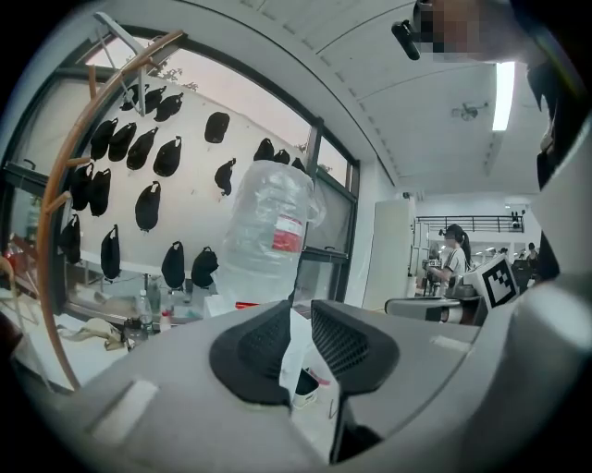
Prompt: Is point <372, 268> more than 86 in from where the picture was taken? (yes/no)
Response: no

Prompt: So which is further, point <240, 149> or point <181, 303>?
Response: point <240, 149>

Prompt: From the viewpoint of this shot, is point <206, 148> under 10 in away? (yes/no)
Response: no

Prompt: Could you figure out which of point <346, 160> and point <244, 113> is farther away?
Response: point <346, 160>

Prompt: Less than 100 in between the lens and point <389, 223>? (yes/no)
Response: yes

